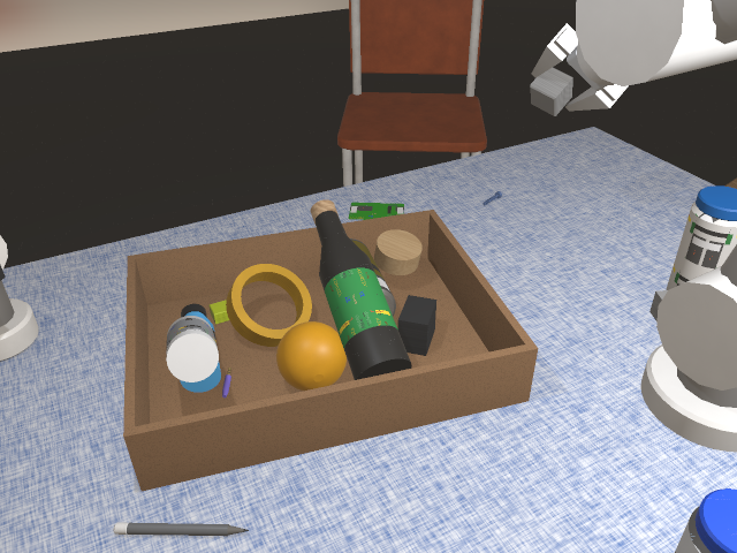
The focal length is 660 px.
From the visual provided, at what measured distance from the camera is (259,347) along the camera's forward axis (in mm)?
781

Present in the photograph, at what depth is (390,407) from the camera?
0.652 meters

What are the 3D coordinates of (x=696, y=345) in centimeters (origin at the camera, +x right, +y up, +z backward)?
(31.1, -6.5, -62.2)

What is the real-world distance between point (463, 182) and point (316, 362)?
0.563 meters

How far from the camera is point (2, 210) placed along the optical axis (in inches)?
100.02

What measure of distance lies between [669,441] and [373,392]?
304mm

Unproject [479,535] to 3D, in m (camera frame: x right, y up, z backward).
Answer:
(0.097, -0.227, -0.577)

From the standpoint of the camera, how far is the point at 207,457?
0.620 meters

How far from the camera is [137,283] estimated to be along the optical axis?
0.786m

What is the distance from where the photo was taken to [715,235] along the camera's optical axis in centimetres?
76.0

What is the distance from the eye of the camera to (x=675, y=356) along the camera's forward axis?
0.648 metres

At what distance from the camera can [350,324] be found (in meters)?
0.674

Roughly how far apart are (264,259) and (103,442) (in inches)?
11.79

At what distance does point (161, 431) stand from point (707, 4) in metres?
0.558

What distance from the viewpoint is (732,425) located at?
630 millimetres

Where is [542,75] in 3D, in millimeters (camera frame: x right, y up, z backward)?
(201, 231, -757)

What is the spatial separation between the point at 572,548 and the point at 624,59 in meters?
0.412
